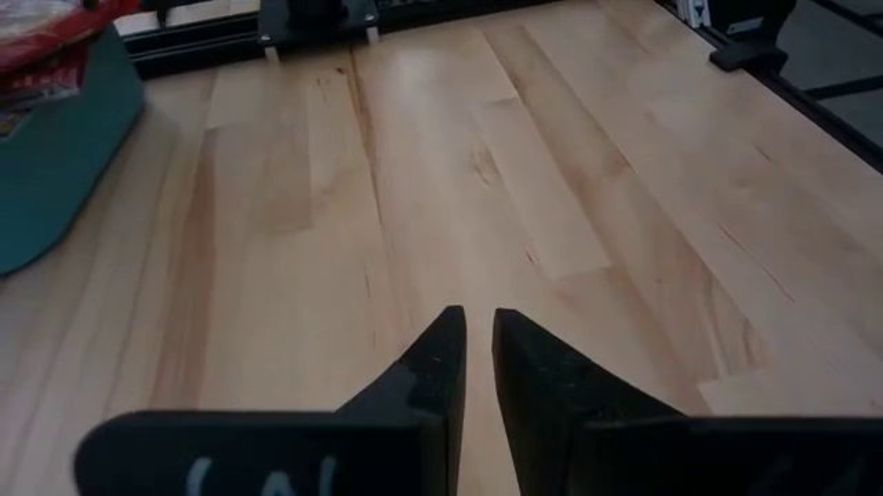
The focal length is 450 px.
What's the lateral misalignment of the bin at (57, 152) relative to the jaws? Answer in a sentence.
Answer: It's 284 mm to the left.
Would you say the end effector should go up or down, in its camera view, to point directly at the bin at (57, 152)? Tell me briefly.
Answer: Up, as the camera sees it.
How far ahead of your fingertips is the bin at (57, 152), counting only the way the gripper faces? Answer in a sentence.
Answer: The bin at (57, 152) is 219 mm ahead.
